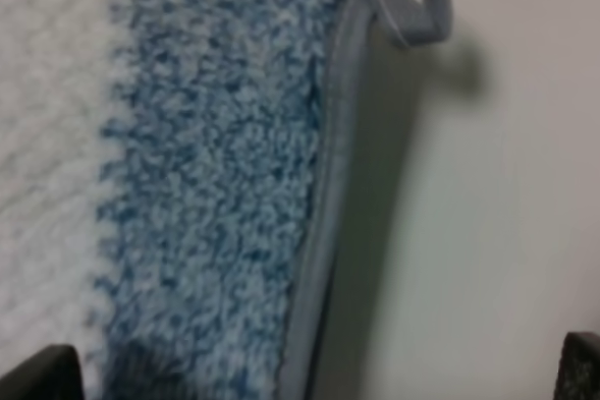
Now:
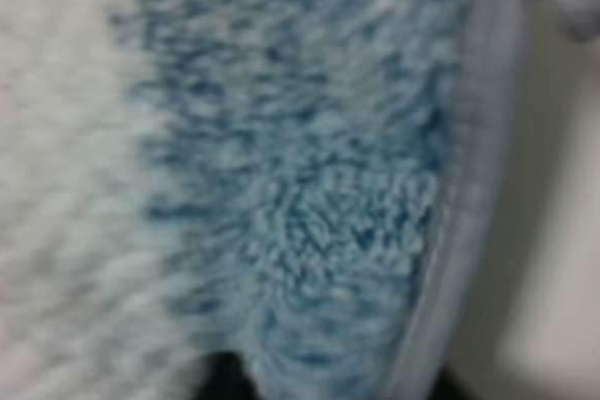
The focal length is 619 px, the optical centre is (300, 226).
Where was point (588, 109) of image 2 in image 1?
[483, 108]
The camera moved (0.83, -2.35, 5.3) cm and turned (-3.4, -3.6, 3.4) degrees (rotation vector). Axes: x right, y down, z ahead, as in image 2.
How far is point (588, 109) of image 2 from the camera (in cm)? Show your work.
In image 1: (483, 108)
Lens distortion: small
With the camera's turn undone = (483, 108) rotated by (3.4, 3.6, -3.4) degrees = (520, 54)
Disparity in x = 520 - 588 = -68 px
Pixels from centre = 520 - 300 = 220 px
Depth = (focal length * move right - pixels from centre * move ahead) / disparity = (619 * 0.83 - 220 * 5.3) / (-68) = (513.77 - 1166) / (-68) = -652.23 / (-68) = 9.6 cm
